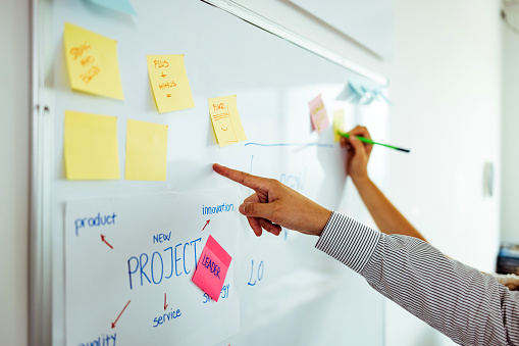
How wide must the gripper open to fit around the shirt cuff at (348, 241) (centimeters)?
In reality, the shirt cuff at (348, 241) is 6.1 cm wide.
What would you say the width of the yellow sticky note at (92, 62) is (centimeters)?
The width of the yellow sticky note at (92, 62) is 6.1 cm.
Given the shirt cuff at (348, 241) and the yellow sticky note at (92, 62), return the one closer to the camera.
In the comparison between the shirt cuff at (348, 241) and the yellow sticky note at (92, 62), the closer to the camera is the yellow sticky note.
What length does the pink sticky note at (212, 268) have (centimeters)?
In the real world, the longest dimension of the pink sticky note at (212, 268) is about 7.8 cm.
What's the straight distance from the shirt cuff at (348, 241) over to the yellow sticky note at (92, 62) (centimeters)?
Straight-line distance, the shirt cuff at (348, 241) to the yellow sticky note at (92, 62): 40.8 cm.
